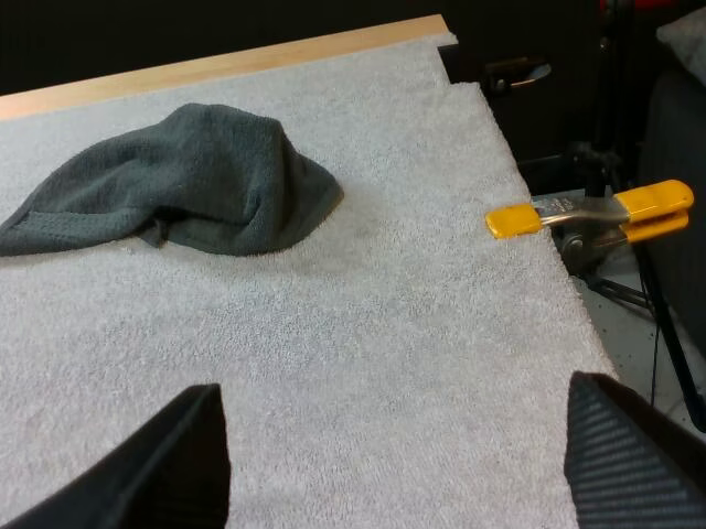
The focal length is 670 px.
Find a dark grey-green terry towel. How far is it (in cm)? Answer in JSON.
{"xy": [214, 181], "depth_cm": 46.0}
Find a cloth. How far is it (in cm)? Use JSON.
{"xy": [393, 357], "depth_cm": 38.8}
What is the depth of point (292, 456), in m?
0.349
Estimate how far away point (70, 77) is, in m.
0.861
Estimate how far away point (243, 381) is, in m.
0.386
